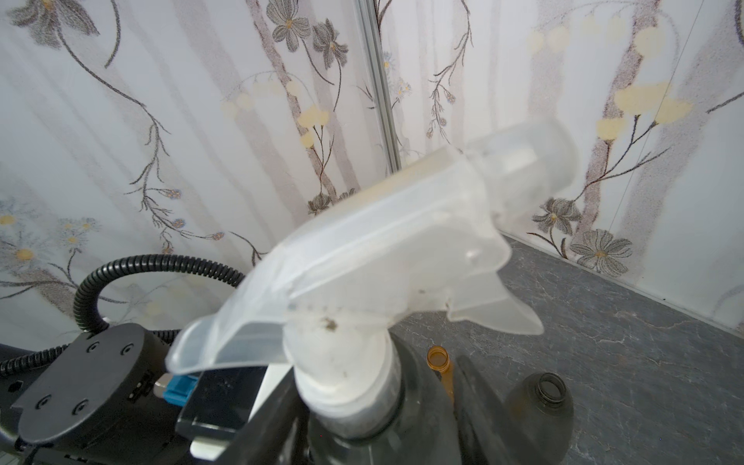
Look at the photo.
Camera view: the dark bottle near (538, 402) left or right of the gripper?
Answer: right
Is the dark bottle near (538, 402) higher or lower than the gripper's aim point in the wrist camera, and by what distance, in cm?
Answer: 21.5 centimetres down
